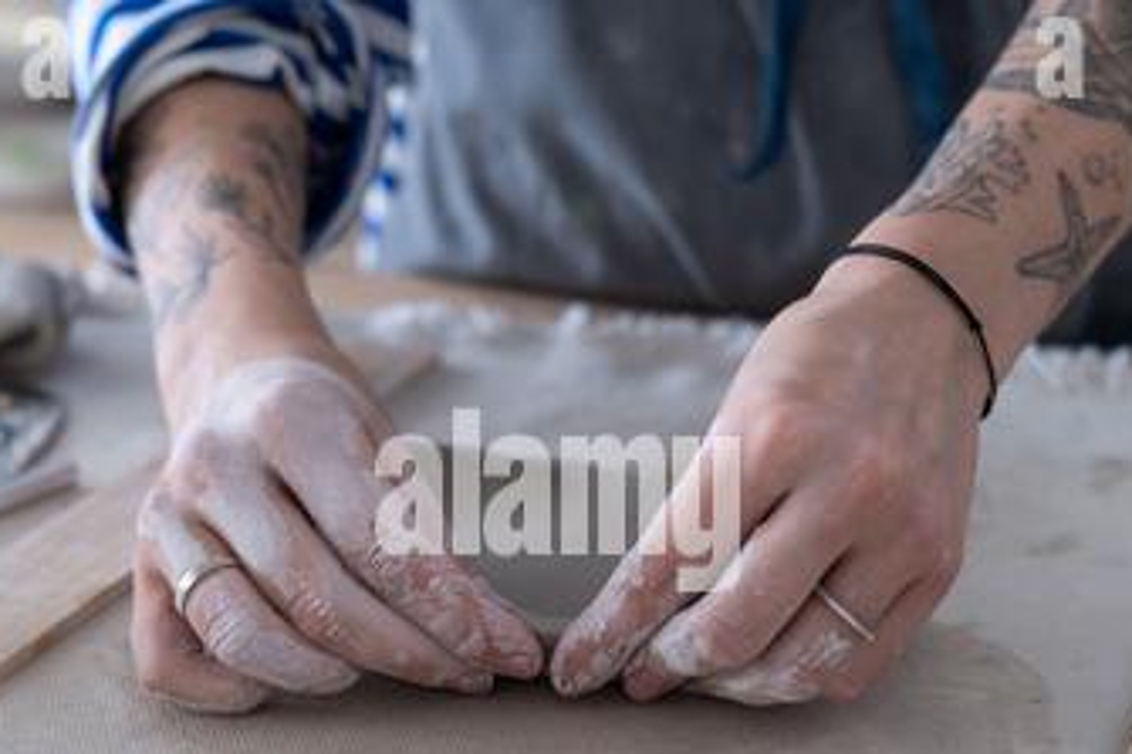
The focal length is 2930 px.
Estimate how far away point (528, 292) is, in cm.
132.2
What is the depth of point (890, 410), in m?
0.900
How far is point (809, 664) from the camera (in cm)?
89.5
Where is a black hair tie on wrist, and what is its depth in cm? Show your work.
Pixel: (944, 292)
Edge pixels: (883, 245), (995, 404)
Span in the image = sqrt((995 - 883)**2 + (404 - 245)**2) = 194 px
True span ~ 6.2 cm
Depth = focal length * true span / span in the image = 2930 * 6.2 / 194 = 93.6 cm
